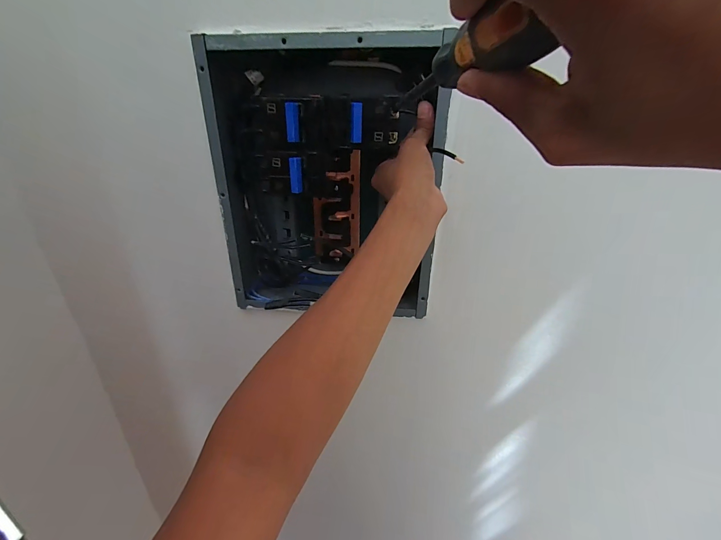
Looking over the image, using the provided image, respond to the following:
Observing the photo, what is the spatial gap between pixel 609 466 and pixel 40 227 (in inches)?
81.83

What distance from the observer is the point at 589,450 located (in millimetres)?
1463

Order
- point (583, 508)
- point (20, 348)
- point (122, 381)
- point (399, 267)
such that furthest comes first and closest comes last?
point (583, 508) → point (122, 381) → point (20, 348) → point (399, 267)

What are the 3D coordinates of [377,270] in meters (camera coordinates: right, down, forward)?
(0.015, 0.001, 0.267)

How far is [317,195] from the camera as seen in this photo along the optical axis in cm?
42.5

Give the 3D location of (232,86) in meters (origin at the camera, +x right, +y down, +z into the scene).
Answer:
(-0.140, -0.202, 0.350)

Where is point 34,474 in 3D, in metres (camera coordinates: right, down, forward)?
(-0.479, 0.300, 0.467)

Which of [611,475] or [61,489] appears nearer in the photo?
[61,489]

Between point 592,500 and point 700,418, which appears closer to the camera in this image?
point 700,418

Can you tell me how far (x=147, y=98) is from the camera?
48.4 centimetres

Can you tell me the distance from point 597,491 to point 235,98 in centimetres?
197.2

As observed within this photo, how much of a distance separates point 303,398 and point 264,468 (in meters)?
0.046

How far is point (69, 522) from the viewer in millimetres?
500

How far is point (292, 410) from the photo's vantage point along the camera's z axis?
217mm

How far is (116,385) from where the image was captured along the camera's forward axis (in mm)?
546

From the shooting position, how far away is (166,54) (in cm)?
48.4

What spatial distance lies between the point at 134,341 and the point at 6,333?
152 mm

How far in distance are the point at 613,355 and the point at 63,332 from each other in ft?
6.609

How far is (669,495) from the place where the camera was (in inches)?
49.70

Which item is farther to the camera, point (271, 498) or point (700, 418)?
point (700, 418)

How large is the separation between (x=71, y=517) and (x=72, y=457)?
8.7 cm

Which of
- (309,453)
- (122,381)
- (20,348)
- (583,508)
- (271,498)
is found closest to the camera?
(271,498)

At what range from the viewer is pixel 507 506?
1.844ft
